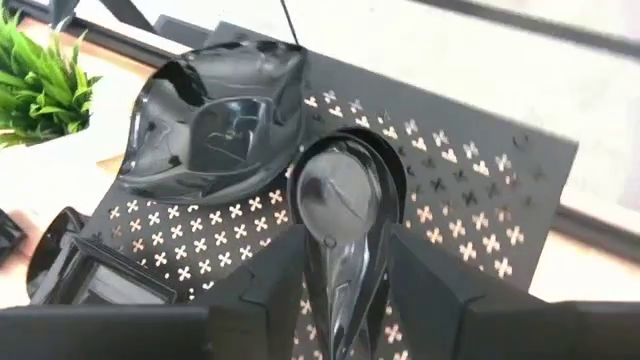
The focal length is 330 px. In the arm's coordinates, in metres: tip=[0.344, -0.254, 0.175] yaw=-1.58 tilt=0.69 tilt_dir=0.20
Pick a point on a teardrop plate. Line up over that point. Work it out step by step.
Teardrop plate: at (343, 216)
Where the gripper would land: (351, 243)
Error right in the image: about -0.003 m
Error up in the image: about 0.010 m
Image right, in the arm's axes = (cos(yaw), sin(yaw)) = (cos(-1.58), sin(-1.58)) = (-0.009, -1.000)
Image up, in the arm's axes = (-sin(yaw), cos(yaw)) = (1.000, -0.009)
Move = error right * image right + error up * image up = -0.003 * (-0.009, -1.000) + 0.010 * (1.000, -0.009) = (0.010, 0.003) m
New position = tip + move = (0.344, -0.254) + (0.010, 0.003) = (0.354, -0.251) m
Length of the move = sqrt(0.010^2 + 0.003^2) = 0.010 m
Lined up before the move (within 0.02 m)? 0.010 < 0.02, so yes
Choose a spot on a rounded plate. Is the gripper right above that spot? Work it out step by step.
Rounded plate: at (221, 114)
Where the gripper would land: (351, 243)
Error right in the image: about -0.062 m
Error up in the image: about 0.063 m
Image right, in the arm's axes = (cos(yaw), sin(yaw)) = (cos(-1.58), sin(-1.58)) = (-0.009, -1.000)
Image up, in the arm's axes = (-sin(yaw), cos(yaw)) = (1.000, -0.009)
Move = error right * image right + error up * image up = -0.062 * (-0.009, -1.000) + 0.063 * (1.000, -0.009) = (0.064, 0.061) m
New position = tip + move = (0.344, -0.254) + (0.064, 0.061) = (0.408, -0.193) m
Length of the move = sqrt(0.064^2 + 0.061^2) = 0.088 m
Lined up (within 0.02 m)? 0.088 >= 0.02, so no
